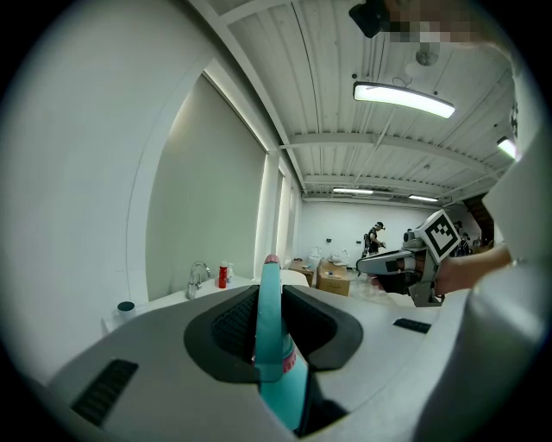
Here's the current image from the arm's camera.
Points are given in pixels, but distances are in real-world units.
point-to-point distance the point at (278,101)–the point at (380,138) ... 1.50 m
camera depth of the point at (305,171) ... 3.34 m
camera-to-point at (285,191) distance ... 2.89 m
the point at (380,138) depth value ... 1.35 m
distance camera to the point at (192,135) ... 0.77 m
